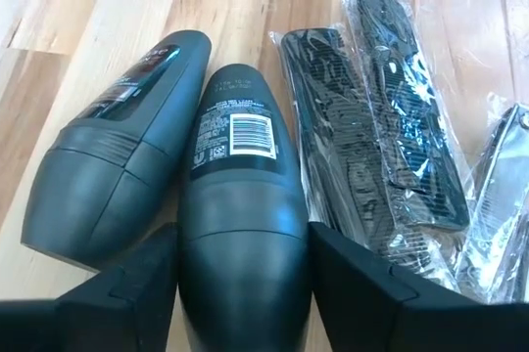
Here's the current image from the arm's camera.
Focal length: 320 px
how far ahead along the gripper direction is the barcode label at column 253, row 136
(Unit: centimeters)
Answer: 1.0 centimeters
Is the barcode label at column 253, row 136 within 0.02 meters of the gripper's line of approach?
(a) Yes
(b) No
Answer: (b) No
